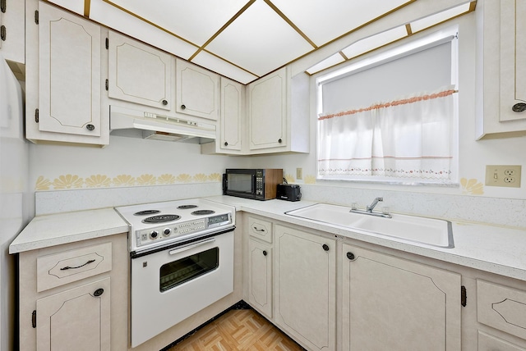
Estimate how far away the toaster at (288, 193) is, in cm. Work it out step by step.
Edge pixels: (276, 193), (301, 193)
Physical size ≈ 24.8 cm
Apparent size = 301 − 276 = 25 px
Focal length ≈ 200 px
Distance = focal length × physical size / apparent size = 200 × 24.8 / 25 = 198.4 cm
